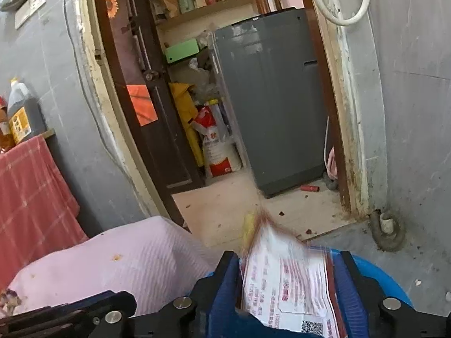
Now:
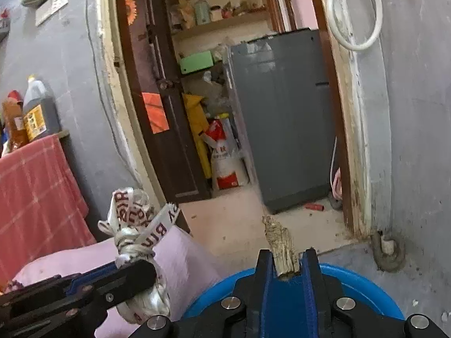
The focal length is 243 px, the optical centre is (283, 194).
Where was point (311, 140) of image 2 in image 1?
[302, 120]
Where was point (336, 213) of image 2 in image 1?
[332, 193]
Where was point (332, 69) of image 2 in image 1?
[320, 46]
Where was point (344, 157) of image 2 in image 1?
[338, 136]
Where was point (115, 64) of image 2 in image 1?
[97, 57]
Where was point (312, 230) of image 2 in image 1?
[308, 212]
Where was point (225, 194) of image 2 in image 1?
[218, 181]
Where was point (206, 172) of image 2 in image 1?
[198, 160]
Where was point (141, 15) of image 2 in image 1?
[123, 8]
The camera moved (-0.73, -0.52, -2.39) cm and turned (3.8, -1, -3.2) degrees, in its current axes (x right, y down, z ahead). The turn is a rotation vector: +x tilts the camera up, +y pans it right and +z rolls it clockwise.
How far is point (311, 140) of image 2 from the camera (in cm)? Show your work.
Match in image 1: (302, 120)
Lens distortion: small
Corrected for the turn = (302, 120) rotated by (-3.8, 1, 3.2) degrees = (309, 138)
Parallax in x = 309 - 311 = -2 px, too small to triangulate
Depth by eye ≈ 112.5 cm
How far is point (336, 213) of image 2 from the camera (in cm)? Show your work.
Match in image 1: (332, 193)
Lens distortion: small
Corrected for the turn = (332, 193) rotated by (-3.8, 1, 3.2) degrees = (336, 212)
Parallax in y = 212 - 213 = -1 px, too small to triangulate
Depth by eye ≈ 116.0 cm
